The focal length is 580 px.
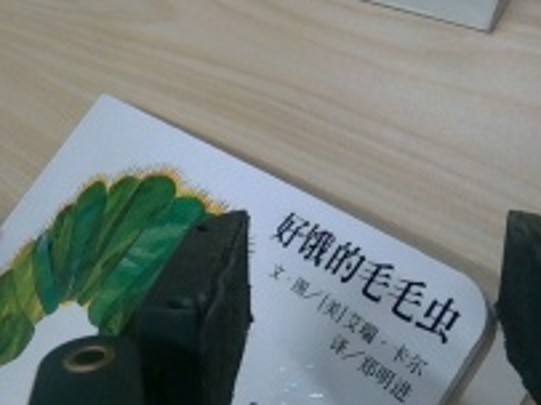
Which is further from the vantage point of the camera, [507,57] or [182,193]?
[182,193]

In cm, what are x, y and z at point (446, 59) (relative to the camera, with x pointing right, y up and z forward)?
(5.9, 4.8, 19.0)

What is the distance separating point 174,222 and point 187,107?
0.178 feet

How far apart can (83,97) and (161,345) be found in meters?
0.21

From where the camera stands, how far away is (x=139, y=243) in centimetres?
20.6

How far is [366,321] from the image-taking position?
158mm

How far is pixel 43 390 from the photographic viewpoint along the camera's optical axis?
0.07 m

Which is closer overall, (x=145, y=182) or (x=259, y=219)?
(x=259, y=219)

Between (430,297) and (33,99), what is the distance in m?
0.21

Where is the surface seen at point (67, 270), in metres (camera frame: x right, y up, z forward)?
(-0.073, -0.025, 0.217)

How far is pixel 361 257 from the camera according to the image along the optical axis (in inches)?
6.54

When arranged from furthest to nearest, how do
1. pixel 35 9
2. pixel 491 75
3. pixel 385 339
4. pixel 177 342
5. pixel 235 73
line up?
pixel 35 9 > pixel 235 73 > pixel 491 75 > pixel 385 339 > pixel 177 342

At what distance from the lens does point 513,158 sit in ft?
0.55

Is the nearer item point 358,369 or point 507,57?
point 358,369

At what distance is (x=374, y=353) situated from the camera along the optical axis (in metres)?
0.15

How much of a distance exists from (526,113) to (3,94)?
24.0cm

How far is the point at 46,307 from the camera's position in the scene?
0.21 metres

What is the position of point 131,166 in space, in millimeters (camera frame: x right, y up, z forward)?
(-51, 13, 223)

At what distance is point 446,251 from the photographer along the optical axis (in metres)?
0.17

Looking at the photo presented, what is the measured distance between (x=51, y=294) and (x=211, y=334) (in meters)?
0.16

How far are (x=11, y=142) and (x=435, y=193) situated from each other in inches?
7.75

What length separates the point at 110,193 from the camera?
8.77 inches

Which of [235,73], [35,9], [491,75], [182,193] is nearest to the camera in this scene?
[491,75]
